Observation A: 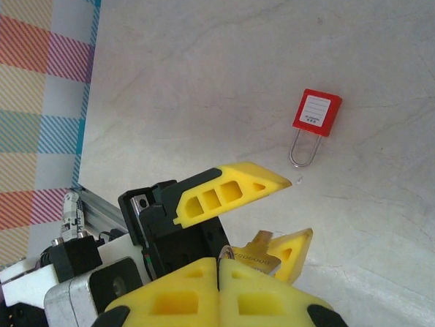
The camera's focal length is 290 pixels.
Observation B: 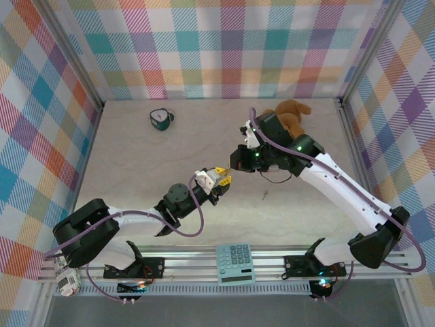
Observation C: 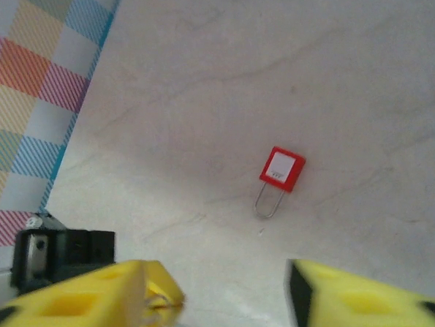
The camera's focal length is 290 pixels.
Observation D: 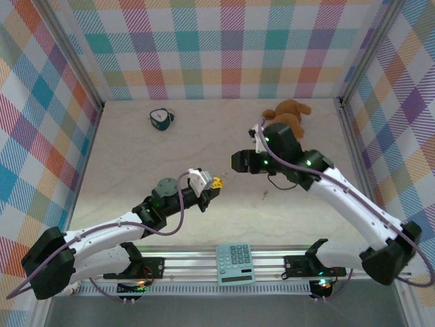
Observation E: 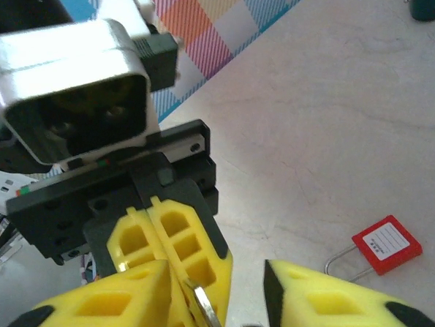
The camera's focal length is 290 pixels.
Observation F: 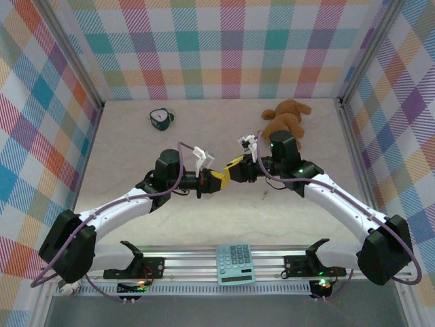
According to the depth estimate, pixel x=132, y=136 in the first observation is 54.4 cm from the camera.
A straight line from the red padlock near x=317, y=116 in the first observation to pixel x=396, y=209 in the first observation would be 12.4 cm long.
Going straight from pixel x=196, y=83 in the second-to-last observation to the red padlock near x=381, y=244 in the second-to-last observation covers 56.8 cm.
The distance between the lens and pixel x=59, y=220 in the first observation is 70.8 cm.
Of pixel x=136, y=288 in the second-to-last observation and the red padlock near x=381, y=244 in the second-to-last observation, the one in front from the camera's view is pixel x=136, y=288 in the second-to-last observation.
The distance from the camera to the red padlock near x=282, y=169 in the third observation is 33.9 cm.
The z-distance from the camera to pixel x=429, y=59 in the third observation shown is 30.0 cm.
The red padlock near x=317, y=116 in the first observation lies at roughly 31.7 cm from the camera.
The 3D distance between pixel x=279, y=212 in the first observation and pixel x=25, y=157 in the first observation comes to 55.8 cm.
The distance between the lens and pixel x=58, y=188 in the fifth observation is 12.4 cm.
